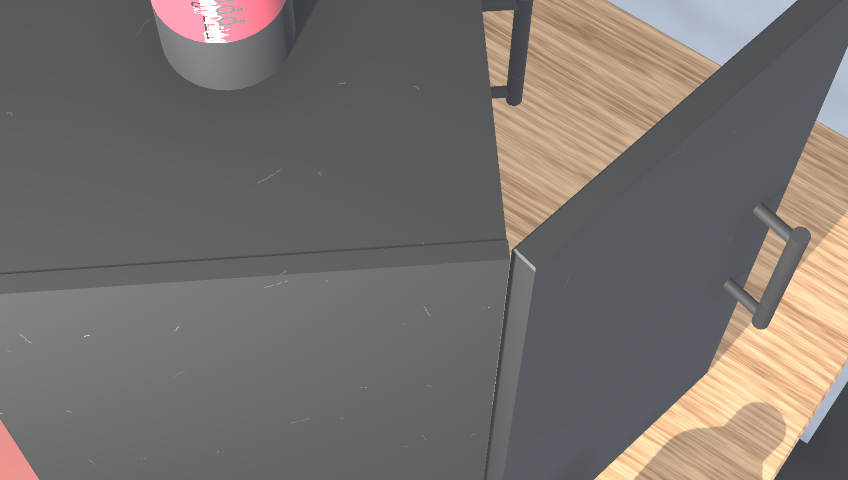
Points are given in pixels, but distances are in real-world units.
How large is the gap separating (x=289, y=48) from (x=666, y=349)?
1.349 ft

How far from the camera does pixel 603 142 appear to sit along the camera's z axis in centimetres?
137.7

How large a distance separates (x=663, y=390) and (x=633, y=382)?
11.2cm

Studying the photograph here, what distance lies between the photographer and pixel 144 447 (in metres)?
0.931

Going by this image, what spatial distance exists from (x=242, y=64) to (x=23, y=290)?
13.3cm

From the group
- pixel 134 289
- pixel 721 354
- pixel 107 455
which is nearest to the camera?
pixel 134 289

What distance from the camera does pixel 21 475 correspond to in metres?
1.261

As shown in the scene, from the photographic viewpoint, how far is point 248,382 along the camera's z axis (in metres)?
0.855

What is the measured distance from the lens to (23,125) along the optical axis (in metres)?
0.771

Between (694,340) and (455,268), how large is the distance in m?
0.440

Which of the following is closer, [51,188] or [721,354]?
[51,188]

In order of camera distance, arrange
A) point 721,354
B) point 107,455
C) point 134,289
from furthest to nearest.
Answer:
point 721,354, point 107,455, point 134,289

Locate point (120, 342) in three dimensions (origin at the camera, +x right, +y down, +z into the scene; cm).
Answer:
(-13.6, 4.6, 79.6)

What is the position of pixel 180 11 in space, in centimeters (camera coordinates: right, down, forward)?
(-9.9, -9.3, 72.6)

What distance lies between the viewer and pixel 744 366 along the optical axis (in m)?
1.300

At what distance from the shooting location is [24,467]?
126.3 cm

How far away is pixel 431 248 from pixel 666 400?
0.537 meters

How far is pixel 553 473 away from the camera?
1121 millimetres

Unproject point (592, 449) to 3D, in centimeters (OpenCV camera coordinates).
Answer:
(11.0, 13.7, 116.5)

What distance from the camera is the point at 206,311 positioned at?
0.771 metres

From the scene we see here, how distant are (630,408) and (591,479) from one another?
109mm

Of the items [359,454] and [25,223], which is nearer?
[25,223]

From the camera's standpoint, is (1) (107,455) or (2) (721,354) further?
(2) (721,354)
